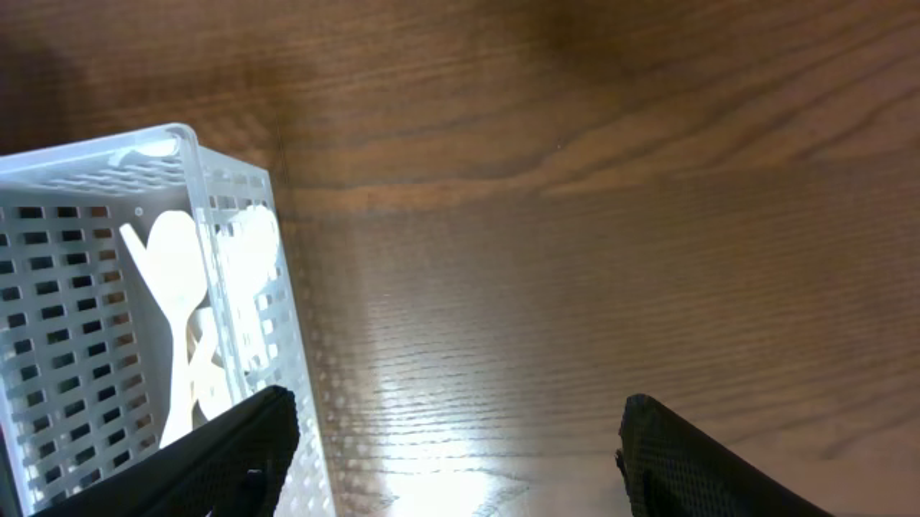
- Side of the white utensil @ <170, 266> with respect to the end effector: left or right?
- left
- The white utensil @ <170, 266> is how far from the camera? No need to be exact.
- ~11in
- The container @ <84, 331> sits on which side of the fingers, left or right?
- left
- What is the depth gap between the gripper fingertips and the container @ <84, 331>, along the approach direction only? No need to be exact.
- ~6in
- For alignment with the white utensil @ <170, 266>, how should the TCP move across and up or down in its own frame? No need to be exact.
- 7in to the left; 2in down
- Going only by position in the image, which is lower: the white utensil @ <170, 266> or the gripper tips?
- the gripper tips
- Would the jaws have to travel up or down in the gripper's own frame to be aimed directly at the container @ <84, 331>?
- down
